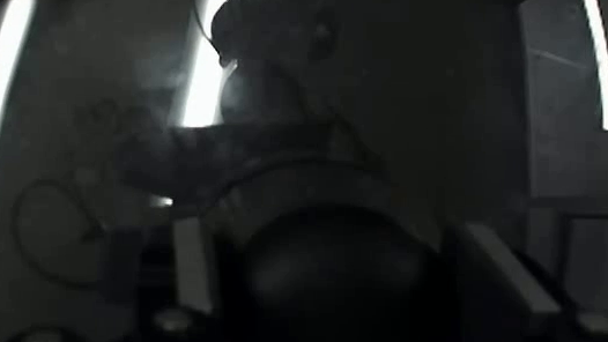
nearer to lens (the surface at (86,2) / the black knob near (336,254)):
black knob near (336,254)
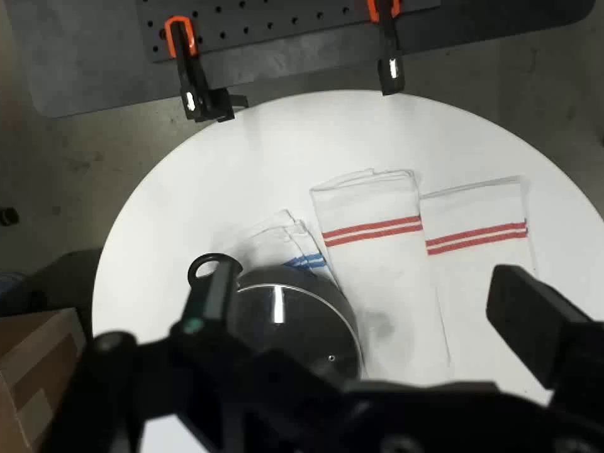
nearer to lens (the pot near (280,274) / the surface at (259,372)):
surface at (259,372)
